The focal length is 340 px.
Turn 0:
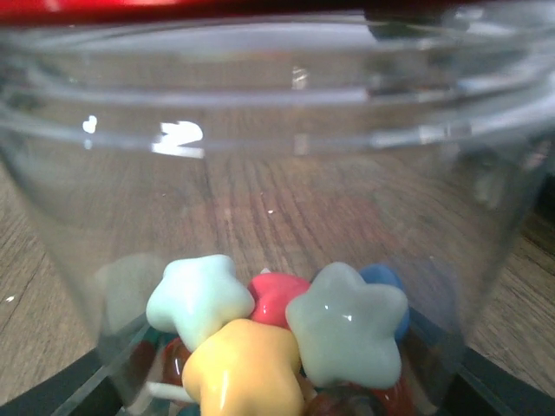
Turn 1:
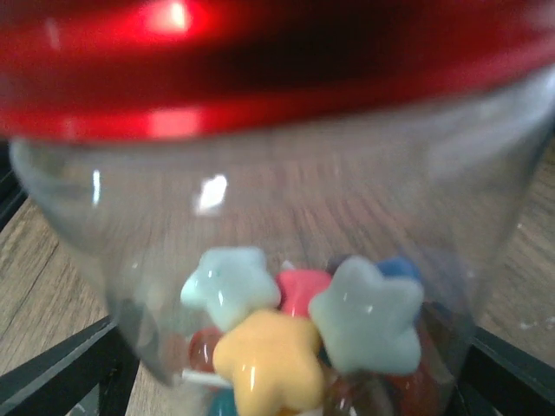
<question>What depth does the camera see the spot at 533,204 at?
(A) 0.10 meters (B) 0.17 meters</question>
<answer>(B) 0.17 meters</answer>
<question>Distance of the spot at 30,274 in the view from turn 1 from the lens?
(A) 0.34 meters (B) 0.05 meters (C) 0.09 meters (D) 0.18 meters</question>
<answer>(D) 0.18 meters</answer>
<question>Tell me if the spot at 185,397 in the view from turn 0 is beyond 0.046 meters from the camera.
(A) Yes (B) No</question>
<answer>(A) Yes</answer>
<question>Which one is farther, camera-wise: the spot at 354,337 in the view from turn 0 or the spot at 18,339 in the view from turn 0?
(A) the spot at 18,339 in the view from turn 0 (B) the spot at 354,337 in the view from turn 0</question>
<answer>(A) the spot at 18,339 in the view from turn 0</answer>
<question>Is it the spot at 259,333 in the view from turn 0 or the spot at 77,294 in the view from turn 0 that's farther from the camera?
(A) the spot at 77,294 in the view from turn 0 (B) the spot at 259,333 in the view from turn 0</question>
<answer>(A) the spot at 77,294 in the view from turn 0</answer>
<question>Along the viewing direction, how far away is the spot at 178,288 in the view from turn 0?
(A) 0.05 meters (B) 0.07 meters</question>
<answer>(B) 0.07 meters</answer>
